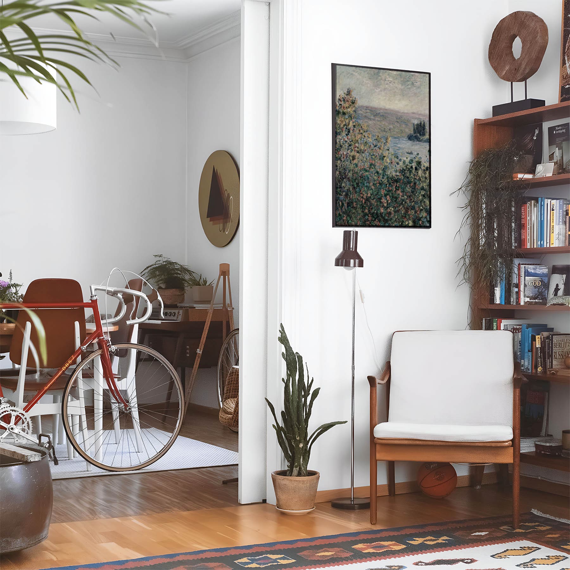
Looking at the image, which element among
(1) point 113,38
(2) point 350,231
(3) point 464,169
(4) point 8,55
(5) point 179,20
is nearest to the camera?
(4) point 8,55

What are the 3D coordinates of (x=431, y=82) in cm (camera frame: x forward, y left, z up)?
(392, -75, 104)

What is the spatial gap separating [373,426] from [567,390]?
4.04 ft

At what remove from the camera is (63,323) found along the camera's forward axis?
4109 mm

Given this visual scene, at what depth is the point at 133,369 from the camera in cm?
464

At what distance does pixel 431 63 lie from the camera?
154 inches

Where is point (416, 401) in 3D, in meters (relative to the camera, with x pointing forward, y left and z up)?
(3.56, -0.61, -0.54)

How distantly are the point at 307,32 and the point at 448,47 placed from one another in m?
0.84

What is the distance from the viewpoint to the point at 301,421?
11.0ft

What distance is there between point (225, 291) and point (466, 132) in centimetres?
255

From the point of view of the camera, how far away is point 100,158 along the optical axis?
6703mm

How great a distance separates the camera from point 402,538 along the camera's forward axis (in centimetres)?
297

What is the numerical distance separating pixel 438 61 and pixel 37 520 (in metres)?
2.87

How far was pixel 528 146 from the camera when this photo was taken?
3.98 meters

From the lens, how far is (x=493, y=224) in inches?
153

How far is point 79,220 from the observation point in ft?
21.7

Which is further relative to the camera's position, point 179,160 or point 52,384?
point 179,160

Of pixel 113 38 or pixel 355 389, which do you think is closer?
pixel 113 38

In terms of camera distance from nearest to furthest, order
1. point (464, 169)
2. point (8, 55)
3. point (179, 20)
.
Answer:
point (8, 55), point (464, 169), point (179, 20)

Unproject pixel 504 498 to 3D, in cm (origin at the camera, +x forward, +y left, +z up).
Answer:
(370, -106, -103)

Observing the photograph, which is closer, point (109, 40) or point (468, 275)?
point (468, 275)

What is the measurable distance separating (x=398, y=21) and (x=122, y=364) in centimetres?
352

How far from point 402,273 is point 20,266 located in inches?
148
